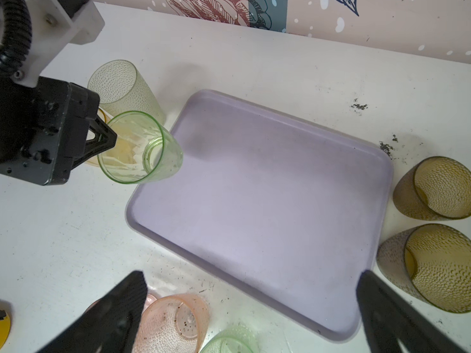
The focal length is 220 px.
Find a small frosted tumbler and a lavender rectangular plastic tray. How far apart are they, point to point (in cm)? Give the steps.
Small frosted tumbler: at (119, 84), depth ≈ 37.0 cm
Lavender rectangular plastic tray: at (268, 210), depth ≈ 34.5 cm
Gap across the image ≈ 32.0 cm
Depth gap = 37.0 - 34.5 = 2.5 cm
Straight-line distance = √(gap across the image² + depth gap²) = √(32.0² + 2.5²) = 32.1 cm
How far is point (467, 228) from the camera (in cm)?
31.0
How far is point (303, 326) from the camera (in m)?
0.278
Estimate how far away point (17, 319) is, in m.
0.328
